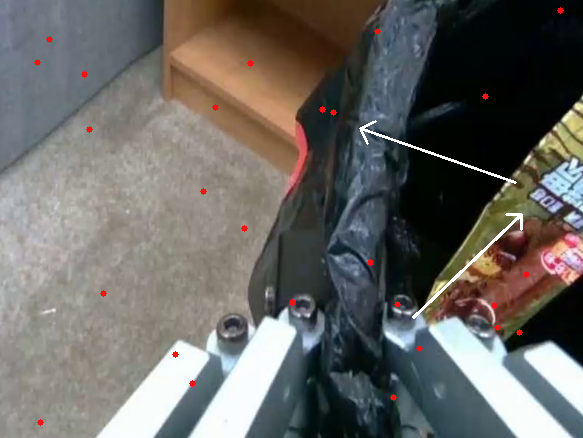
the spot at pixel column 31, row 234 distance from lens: 42.4 cm
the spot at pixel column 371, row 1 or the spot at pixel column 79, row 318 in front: the spot at pixel column 79, row 318
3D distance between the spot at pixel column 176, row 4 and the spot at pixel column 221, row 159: 18.7 cm
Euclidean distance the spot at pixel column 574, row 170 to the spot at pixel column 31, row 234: 51.7 cm
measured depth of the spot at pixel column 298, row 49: 69.5 cm
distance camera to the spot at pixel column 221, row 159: 58.0 cm
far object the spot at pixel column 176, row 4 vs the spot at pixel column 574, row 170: the spot at pixel column 176, row 4
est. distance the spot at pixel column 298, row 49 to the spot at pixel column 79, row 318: 51.4 cm
